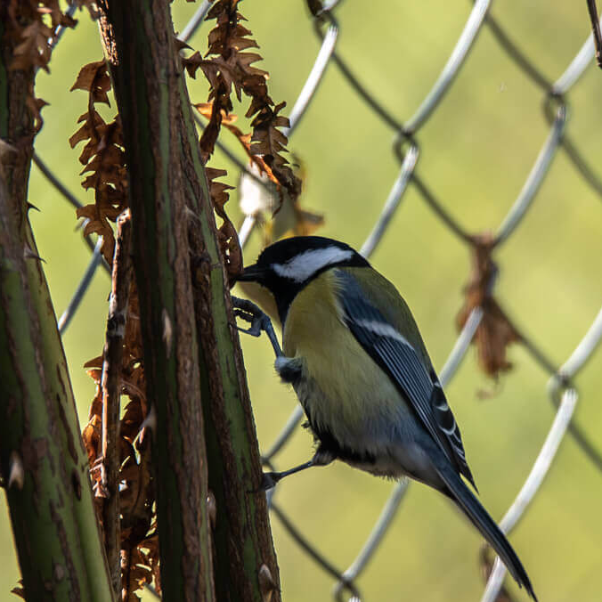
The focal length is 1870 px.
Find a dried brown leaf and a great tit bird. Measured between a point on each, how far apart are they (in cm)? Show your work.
Dried brown leaf: at (491, 311), depth ~ 55.5 cm
Great tit bird: at (361, 371), depth ~ 54.1 cm
Gap in the image plane ~ 4.5 cm
Depth gap = 55.5 - 54.1 = 1.4 cm
Distance = sqrt(gap in the image plane**2 + depth gap**2) = sqrt(4.5**2 + 1.4**2) = 4.7 cm
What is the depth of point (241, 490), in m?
0.36
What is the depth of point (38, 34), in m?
0.33
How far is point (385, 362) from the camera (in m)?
0.55
